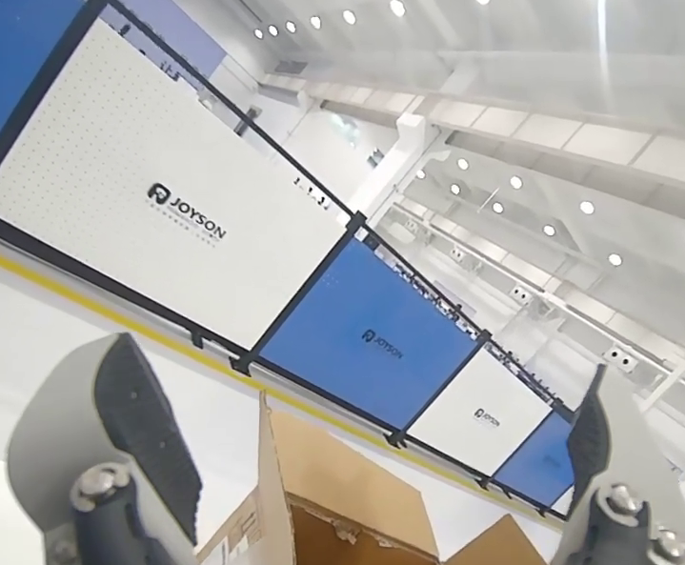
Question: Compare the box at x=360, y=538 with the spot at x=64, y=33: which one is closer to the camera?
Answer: The box at x=360, y=538.

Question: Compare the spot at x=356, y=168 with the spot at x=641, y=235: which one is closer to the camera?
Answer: The spot at x=641, y=235.

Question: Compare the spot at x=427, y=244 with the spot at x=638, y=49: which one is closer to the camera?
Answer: The spot at x=638, y=49.

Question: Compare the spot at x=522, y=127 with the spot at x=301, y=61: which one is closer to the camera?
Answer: The spot at x=522, y=127.

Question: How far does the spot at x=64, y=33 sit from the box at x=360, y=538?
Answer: 2.27 m.

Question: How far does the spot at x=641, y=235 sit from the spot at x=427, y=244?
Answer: 5.20 m.

